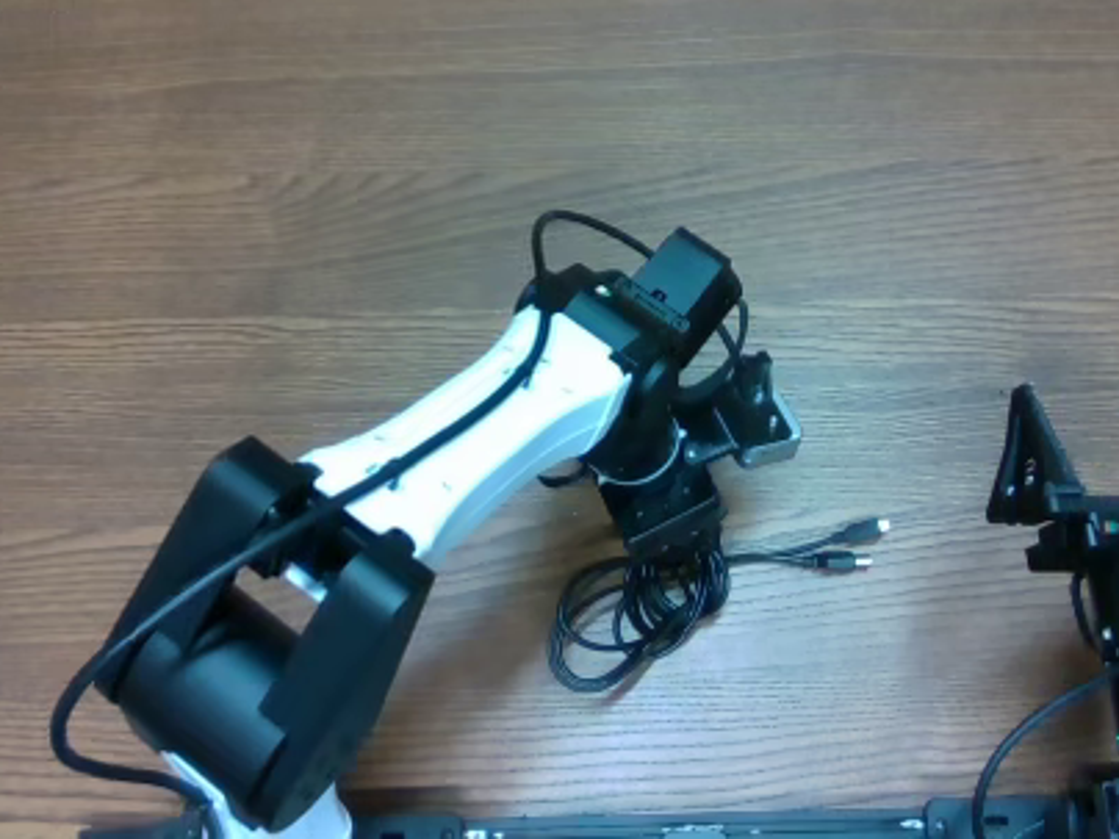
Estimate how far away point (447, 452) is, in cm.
50.7
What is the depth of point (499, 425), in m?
0.531
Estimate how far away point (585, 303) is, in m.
0.617
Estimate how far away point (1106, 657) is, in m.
0.698
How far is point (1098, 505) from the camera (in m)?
0.680
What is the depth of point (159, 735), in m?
0.469
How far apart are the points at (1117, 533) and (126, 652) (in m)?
0.496
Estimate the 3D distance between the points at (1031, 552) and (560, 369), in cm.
32.0
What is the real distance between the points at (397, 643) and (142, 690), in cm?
9.8
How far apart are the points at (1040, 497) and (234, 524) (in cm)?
42.7
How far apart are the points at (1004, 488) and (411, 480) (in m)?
0.389
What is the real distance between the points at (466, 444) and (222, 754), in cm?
14.6
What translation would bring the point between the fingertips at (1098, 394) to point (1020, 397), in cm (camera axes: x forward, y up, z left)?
-1.2, -0.1, 5.0
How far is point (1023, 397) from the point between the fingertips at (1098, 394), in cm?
5.2
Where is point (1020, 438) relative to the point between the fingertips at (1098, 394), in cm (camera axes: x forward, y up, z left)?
-1.4, -2.5, 5.0
